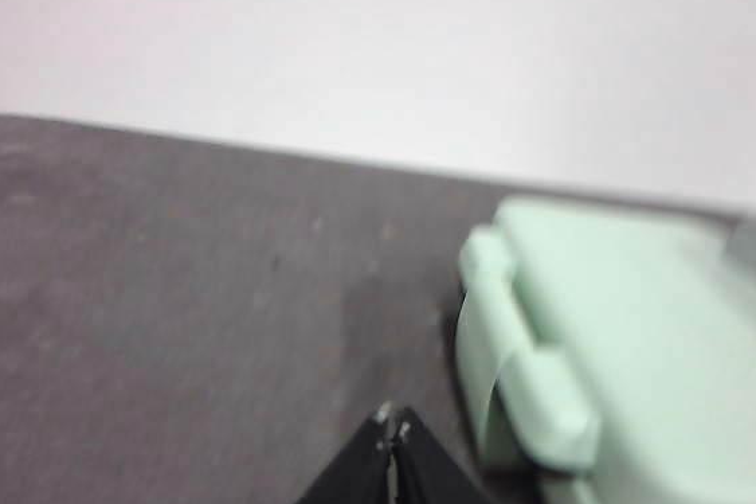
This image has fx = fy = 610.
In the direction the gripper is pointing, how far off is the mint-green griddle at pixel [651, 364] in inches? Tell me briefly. Around 4.7 in to go.
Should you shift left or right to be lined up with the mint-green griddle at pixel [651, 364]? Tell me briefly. Right, as far as I can tell.
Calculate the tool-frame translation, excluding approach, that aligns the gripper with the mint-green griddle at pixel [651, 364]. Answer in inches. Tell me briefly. Shift 4.2 in right and 1.9 in down.
